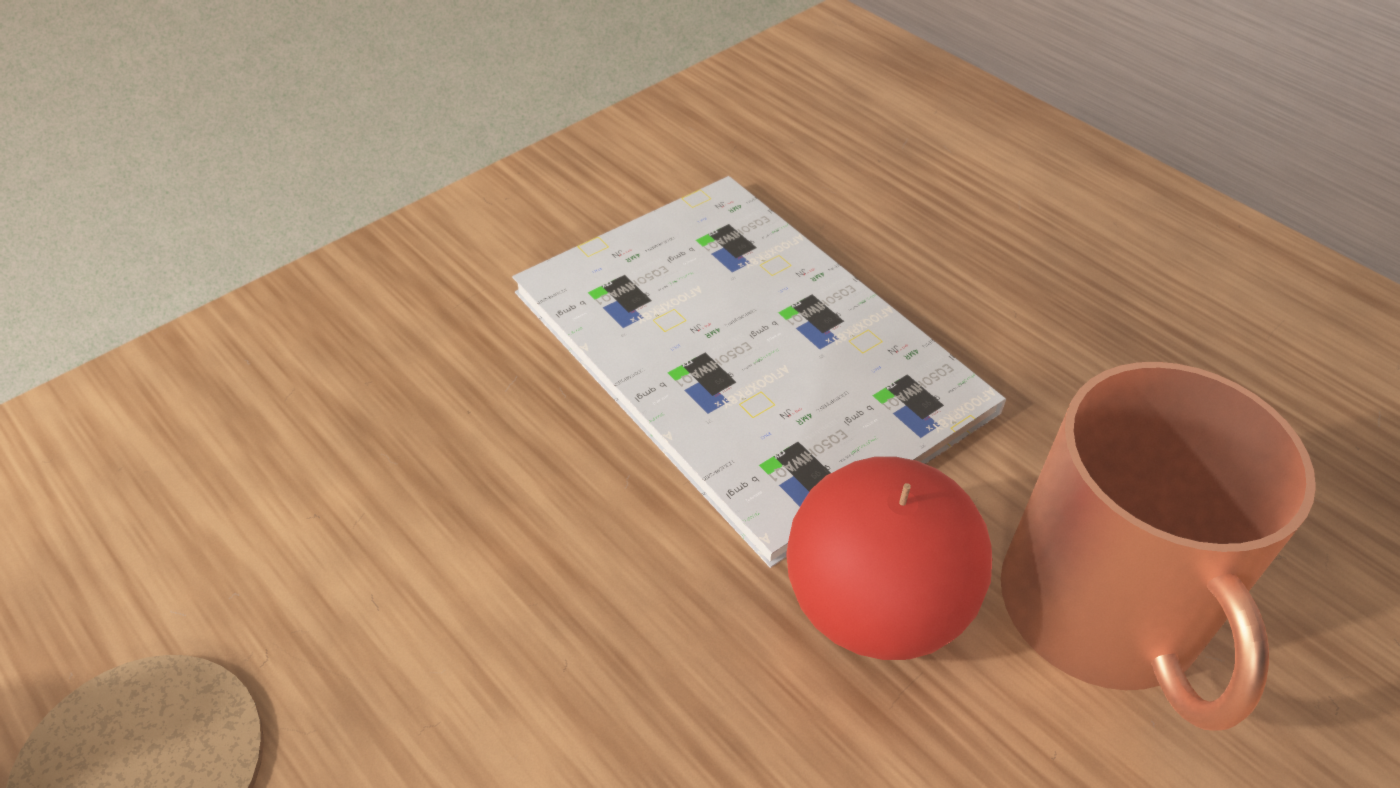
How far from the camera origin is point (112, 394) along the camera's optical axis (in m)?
0.511

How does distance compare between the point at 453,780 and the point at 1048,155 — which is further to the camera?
the point at 1048,155

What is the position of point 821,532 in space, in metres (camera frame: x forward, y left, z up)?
(0.391, -0.045, -0.051)

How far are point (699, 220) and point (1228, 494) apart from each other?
0.985 feet

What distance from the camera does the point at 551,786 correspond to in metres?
0.389

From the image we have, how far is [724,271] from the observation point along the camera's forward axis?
558 mm

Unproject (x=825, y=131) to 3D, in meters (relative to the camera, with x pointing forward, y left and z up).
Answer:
(0.662, -0.078, 0.164)

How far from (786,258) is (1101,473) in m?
0.201

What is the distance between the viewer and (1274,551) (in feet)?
1.158

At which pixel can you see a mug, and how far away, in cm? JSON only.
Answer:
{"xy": [1137, 575], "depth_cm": 36.3}

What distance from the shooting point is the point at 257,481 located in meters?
0.478

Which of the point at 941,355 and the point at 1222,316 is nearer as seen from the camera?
the point at 941,355

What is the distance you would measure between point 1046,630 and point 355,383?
0.335 m

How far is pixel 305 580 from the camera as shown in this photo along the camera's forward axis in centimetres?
44.5

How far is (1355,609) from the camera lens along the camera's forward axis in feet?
1.454

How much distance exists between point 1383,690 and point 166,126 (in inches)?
93.09

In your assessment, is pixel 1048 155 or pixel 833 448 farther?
pixel 1048 155

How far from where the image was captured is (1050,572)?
39.8 centimetres
